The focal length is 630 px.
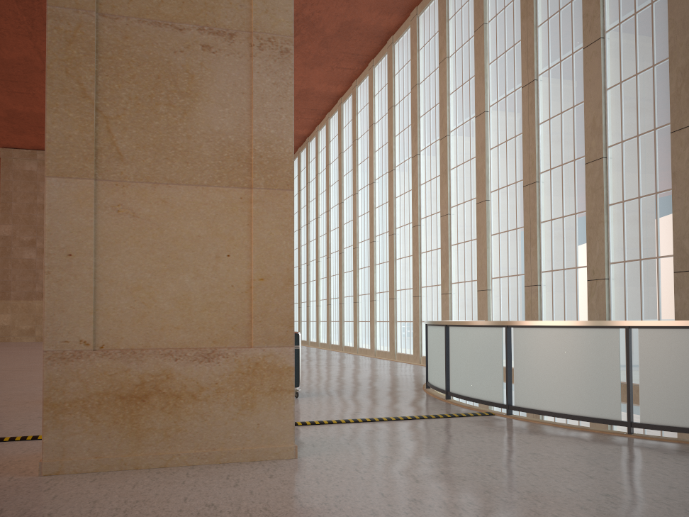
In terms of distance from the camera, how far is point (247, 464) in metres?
7.72

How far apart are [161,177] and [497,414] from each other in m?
7.45

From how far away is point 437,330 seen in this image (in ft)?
48.3

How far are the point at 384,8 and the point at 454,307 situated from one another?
51.4 feet

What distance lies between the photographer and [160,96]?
8.04 meters

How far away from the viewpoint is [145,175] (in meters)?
7.89

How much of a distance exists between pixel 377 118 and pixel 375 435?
1185 inches

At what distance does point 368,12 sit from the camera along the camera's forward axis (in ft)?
107

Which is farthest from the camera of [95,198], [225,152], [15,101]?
[15,101]

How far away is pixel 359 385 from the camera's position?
1709 centimetres

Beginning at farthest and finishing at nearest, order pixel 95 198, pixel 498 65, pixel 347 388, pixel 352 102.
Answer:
pixel 352 102
pixel 498 65
pixel 347 388
pixel 95 198

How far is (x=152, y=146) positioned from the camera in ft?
26.1

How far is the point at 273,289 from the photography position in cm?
819

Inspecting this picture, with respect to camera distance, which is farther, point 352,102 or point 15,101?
point 15,101

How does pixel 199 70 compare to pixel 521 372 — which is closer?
pixel 199 70

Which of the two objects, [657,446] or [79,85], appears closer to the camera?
[79,85]

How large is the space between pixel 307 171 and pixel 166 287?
46.9 m

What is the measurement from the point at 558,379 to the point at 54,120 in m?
8.53

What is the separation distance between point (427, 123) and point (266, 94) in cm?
2325

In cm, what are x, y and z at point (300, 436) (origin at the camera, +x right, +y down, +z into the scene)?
(-68, 276, 956)

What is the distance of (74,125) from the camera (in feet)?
25.2

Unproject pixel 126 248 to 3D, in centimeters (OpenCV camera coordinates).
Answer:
(-268, -12, 774)

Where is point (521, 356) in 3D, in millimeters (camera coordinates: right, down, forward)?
(3209, 1775, 11295)
